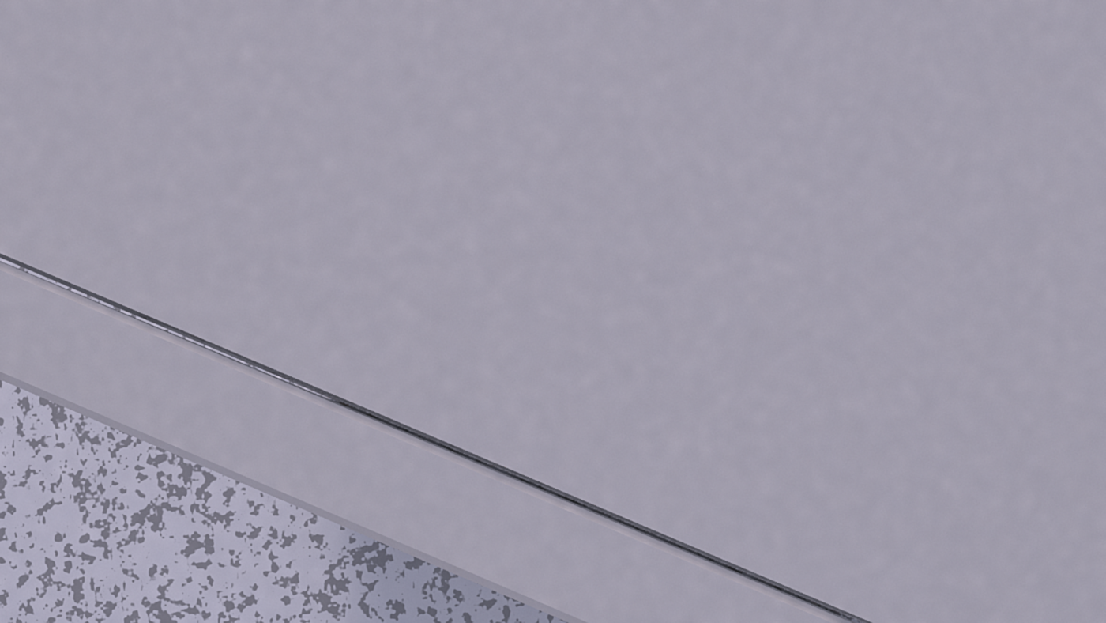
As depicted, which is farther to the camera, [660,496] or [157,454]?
[157,454]

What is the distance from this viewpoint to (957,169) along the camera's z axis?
10.06 inches

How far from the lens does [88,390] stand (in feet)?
0.835

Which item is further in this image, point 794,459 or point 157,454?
point 157,454

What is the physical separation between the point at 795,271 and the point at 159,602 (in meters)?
0.569

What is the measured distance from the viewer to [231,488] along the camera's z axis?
78.3 centimetres

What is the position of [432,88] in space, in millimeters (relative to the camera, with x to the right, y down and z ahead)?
(-16, -29, 258)

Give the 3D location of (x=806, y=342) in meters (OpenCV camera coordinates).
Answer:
(0.032, 0.004, 0.254)

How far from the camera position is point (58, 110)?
0.847ft

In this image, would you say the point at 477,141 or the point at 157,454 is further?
the point at 157,454

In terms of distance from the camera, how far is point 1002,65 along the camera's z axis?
0.257 m

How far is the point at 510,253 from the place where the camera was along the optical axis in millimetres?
255

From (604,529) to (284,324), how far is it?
49mm

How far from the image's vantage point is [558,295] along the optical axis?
0.255 m

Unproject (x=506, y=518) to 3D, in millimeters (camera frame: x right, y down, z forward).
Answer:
(-6, 26, 252)

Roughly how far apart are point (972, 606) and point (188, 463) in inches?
22.45

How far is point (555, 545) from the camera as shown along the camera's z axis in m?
0.252

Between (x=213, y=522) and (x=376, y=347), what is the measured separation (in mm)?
545

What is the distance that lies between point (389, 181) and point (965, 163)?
0.244ft

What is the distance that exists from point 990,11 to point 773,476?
67 mm

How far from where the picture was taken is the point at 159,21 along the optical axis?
25.9 cm
